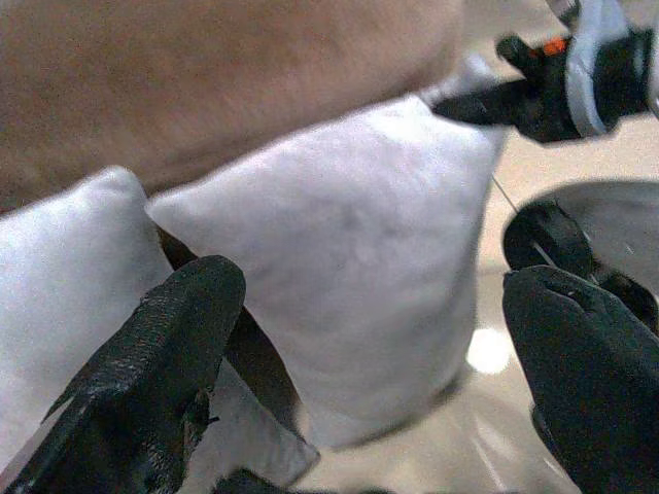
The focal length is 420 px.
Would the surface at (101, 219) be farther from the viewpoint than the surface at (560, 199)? No.
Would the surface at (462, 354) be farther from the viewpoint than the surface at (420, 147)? Yes.
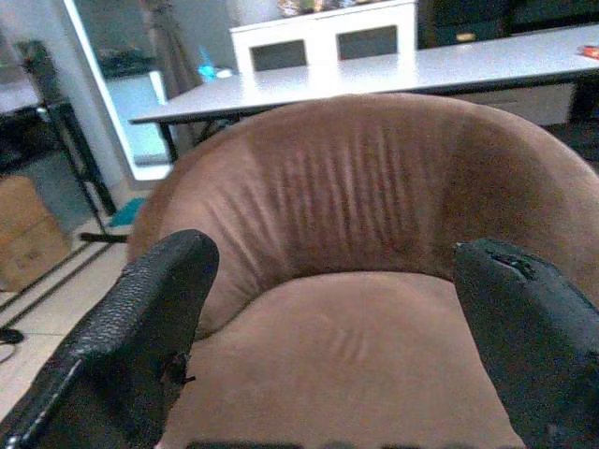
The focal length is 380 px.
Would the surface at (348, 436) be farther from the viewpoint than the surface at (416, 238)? No.
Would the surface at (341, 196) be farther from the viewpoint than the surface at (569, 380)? Yes.
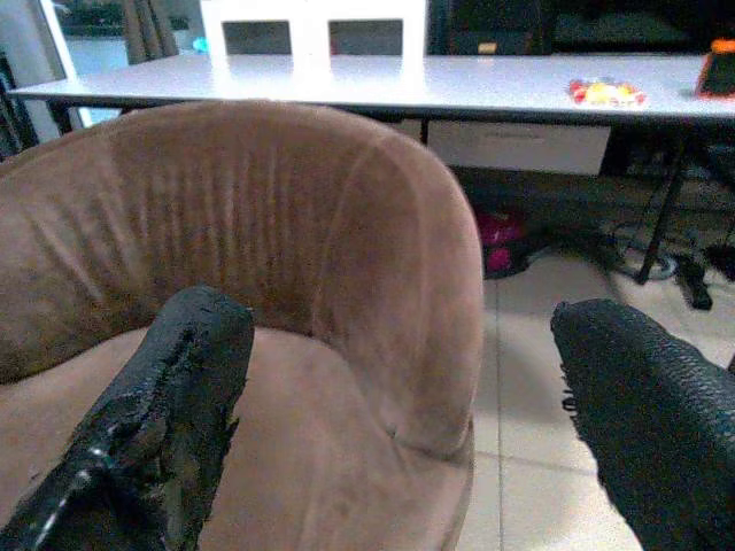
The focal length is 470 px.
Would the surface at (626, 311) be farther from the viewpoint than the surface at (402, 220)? No.
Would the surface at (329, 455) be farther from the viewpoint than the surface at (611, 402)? Yes.
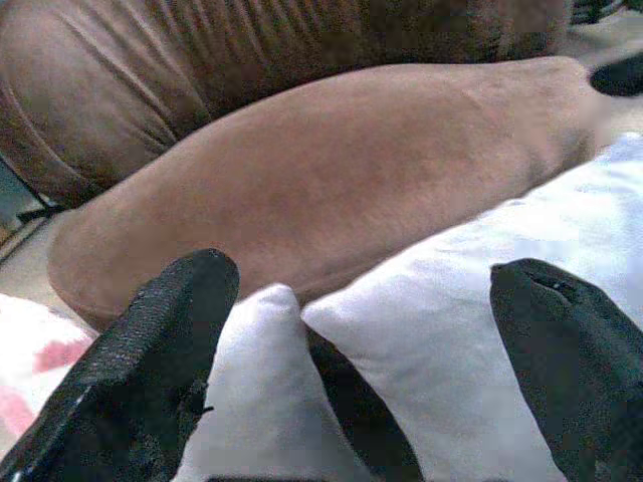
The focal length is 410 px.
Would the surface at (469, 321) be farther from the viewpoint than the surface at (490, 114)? No.
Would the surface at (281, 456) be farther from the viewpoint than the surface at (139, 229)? No.
